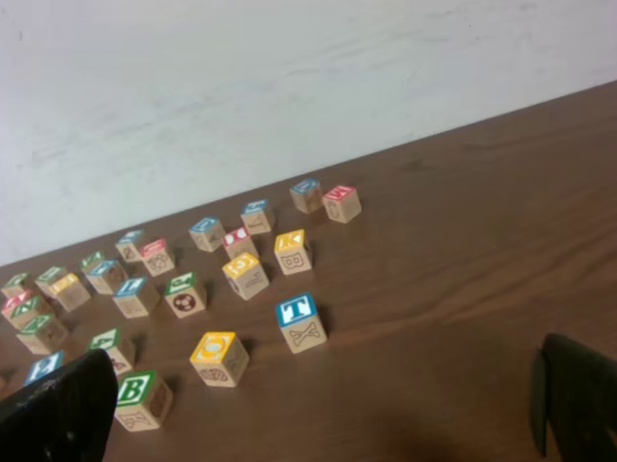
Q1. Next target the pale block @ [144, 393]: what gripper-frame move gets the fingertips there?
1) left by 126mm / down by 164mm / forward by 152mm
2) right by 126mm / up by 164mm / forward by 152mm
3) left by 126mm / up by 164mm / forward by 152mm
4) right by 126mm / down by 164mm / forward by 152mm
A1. 1

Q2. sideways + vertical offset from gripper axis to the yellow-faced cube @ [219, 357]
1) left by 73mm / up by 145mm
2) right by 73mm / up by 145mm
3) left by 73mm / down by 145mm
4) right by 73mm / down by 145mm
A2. 3

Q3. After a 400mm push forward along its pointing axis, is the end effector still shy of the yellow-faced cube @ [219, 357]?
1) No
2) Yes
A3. 1

